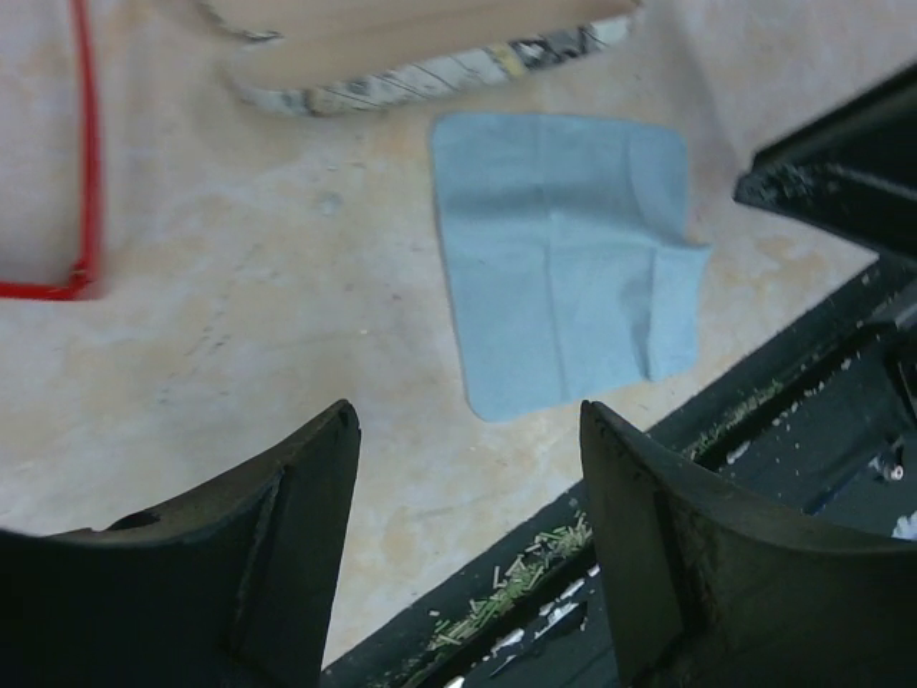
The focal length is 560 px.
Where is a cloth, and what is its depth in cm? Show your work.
Pixel: (566, 258)
Edges: (552, 115), (599, 393)
Size in the image = √((599 − 552)² + (393 − 115)²) = 282 px
Real size ≈ 13.2 cm
Depth = focal length × real size ÷ size in the image = 560 × 13.2 ÷ 282 = 26.2 cm
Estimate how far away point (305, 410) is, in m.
0.222
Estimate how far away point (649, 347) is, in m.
0.279
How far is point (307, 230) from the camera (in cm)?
21.9
